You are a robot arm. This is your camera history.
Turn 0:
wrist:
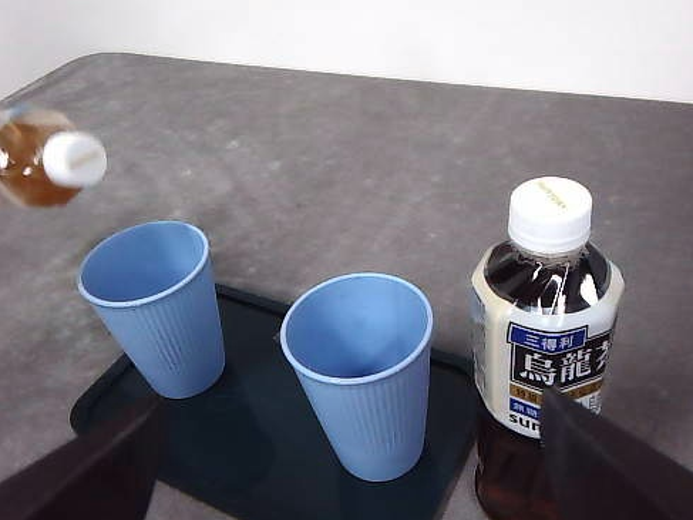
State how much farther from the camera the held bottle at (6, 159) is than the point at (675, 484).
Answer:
19.1cm
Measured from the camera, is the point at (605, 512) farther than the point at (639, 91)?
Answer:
No
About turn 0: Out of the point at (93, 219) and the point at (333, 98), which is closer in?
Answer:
The point at (93, 219)
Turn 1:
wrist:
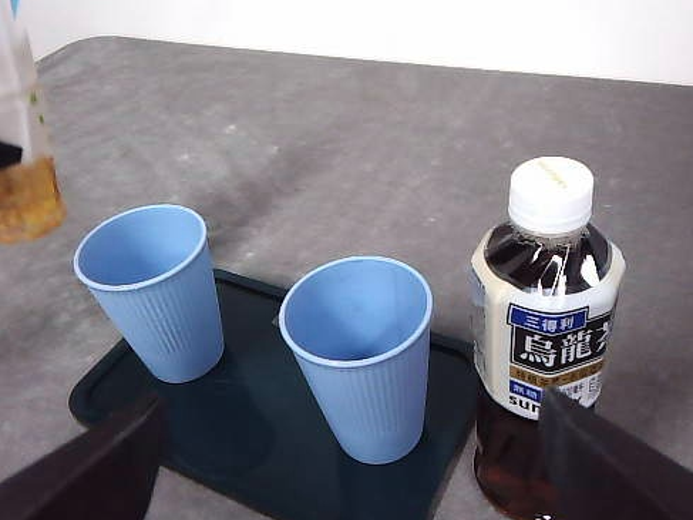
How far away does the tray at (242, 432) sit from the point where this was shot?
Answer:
41.8cm
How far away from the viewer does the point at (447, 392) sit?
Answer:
42.0cm
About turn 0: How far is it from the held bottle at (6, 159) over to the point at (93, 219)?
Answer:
39.8cm
